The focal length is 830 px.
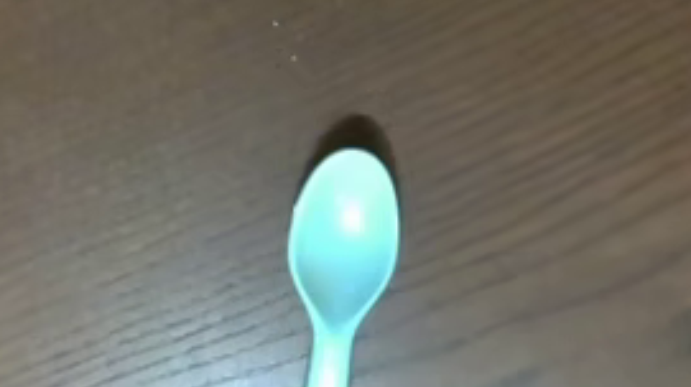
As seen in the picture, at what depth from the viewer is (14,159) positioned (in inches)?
9.90

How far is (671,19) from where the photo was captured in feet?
0.808

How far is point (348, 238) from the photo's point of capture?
247mm

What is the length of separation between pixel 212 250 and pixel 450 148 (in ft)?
0.261

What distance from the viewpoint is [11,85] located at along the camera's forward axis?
24.8 cm

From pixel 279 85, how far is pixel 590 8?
95mm

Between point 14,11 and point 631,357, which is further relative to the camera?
point 631,357

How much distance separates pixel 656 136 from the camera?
25.2cm

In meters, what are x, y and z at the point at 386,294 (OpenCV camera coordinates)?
(0.013, 0.032, 0.260)

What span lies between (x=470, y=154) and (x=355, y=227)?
42 millimetres

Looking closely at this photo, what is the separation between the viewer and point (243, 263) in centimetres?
25.8

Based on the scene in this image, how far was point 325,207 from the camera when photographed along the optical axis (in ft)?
0.803

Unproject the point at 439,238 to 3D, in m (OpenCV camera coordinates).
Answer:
(0.029, 0.014, 0.257)

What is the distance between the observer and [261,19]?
245 millimetres

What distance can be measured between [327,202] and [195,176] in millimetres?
42

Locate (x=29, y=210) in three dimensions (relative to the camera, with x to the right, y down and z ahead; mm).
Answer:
(-97, 5, 254)

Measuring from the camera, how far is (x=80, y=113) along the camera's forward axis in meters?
0.249

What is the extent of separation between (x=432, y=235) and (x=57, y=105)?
120mm
